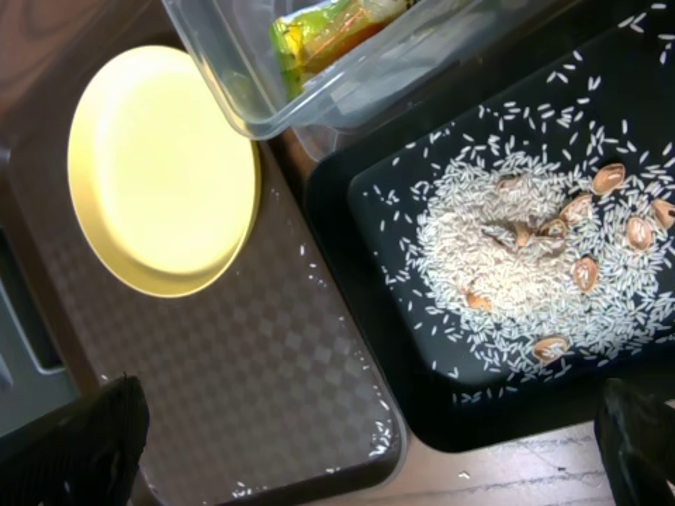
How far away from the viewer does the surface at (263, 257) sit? 0.340 m
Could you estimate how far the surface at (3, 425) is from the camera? 0.393 m
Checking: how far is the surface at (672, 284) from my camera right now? 0.228 m
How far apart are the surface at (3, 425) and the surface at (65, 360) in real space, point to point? 0.068 m
